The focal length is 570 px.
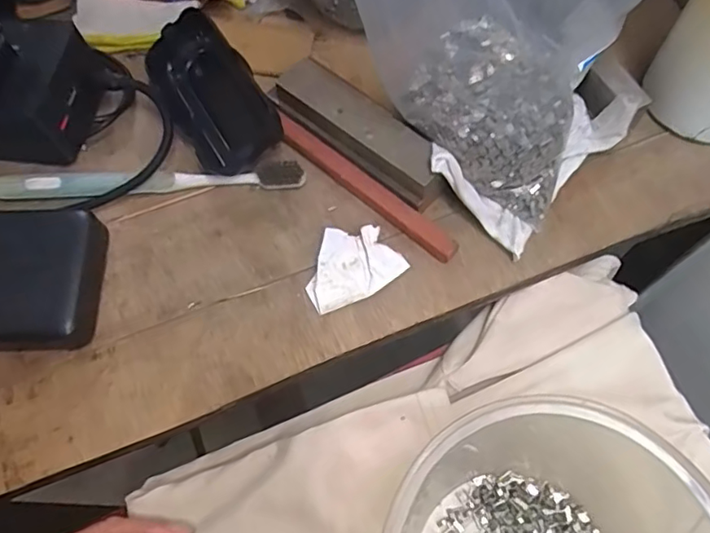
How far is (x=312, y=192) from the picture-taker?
1.091ft

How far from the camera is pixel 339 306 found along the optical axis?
0.989 ft

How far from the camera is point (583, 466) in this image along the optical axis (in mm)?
299

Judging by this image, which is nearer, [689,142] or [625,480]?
[625,480]

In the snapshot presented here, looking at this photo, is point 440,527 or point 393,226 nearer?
point 440,527

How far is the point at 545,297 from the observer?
32.9 cm

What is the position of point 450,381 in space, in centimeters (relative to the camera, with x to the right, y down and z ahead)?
(5.2, 6.3, 30.7)

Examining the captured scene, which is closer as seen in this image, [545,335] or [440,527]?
[440,527]

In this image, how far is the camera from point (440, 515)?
0.290m

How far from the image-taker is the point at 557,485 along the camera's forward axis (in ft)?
0.968

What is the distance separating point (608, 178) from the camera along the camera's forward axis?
0.331 m

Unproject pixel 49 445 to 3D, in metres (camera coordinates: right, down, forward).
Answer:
(-0.151, 0.088, 0.280)

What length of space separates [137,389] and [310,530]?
0.112m

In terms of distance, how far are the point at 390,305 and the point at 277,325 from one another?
0.201ft

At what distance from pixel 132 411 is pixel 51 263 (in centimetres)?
8.6

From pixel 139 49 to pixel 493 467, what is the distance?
34.0 cm

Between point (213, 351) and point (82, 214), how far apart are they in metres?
0.102

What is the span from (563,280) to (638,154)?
0.290ft

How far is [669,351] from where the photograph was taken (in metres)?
0.575

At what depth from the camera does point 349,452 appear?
0.290m

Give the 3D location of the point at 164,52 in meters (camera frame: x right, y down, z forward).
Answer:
(-0.119, -0.133, 0.353)
